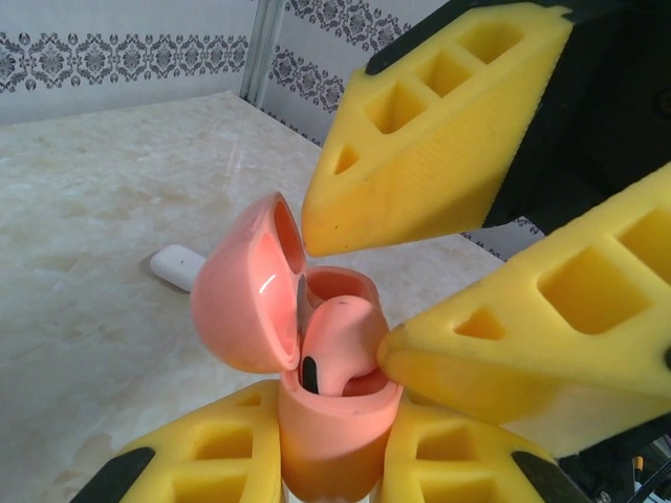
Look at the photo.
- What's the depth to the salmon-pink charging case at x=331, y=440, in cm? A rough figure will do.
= 6
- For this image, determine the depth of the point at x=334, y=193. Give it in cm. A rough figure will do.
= 8
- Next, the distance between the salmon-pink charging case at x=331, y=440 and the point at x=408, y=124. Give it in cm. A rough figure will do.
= 6
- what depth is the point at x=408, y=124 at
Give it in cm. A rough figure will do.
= 8
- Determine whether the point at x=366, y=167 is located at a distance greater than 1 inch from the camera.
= yes
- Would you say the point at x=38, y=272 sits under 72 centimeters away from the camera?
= yes
